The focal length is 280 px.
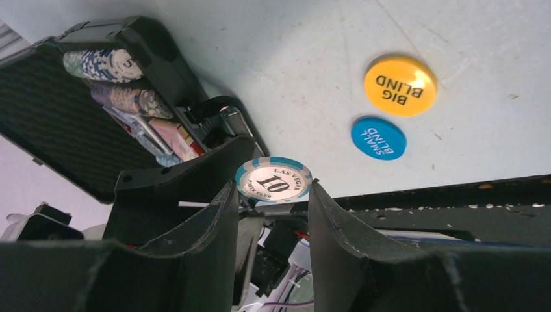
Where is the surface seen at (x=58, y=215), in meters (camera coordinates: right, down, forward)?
(-0.162, 0.044, 0.205)

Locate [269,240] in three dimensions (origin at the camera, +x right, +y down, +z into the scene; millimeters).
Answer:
(-16, 173, 572)

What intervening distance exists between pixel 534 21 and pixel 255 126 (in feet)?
0.91

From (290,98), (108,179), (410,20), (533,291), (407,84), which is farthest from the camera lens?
(108,179)

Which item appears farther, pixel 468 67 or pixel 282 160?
pixel 468 67

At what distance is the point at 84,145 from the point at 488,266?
635 mm

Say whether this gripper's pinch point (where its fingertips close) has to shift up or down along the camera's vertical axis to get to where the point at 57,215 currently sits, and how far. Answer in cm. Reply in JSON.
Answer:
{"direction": "down", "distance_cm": 2.7}

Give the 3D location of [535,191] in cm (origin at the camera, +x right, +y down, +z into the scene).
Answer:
(19.7, 2.7, 21.2)

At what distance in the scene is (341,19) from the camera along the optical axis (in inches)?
7.43

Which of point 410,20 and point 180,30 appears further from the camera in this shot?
point 180,30

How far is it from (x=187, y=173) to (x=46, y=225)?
0.10 m

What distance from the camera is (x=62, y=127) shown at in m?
0.49

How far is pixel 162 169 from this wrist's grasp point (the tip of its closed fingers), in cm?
12.1

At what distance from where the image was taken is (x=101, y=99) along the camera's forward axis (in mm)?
402

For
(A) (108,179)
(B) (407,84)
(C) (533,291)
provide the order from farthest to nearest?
1. (A) (108,179)
2. (B) (407,84)
3. (C) (533,291)

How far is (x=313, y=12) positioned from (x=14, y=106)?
1.722 feet

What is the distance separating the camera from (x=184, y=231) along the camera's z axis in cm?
8.2

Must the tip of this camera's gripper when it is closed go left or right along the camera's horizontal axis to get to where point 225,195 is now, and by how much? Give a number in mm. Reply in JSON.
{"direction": "left", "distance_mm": 21}

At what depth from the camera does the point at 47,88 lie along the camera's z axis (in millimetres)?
437

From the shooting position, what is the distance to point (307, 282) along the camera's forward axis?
94.0 cm

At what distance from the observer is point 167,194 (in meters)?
0.22

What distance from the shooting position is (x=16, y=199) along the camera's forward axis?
647mm

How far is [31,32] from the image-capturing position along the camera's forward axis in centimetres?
57.7

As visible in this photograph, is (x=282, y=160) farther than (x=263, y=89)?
No

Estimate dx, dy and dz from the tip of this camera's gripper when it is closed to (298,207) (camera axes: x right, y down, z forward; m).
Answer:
(0.040, 0.078, 0.377)

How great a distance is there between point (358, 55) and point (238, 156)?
114mm

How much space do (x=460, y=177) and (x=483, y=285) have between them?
24.8 centimetres
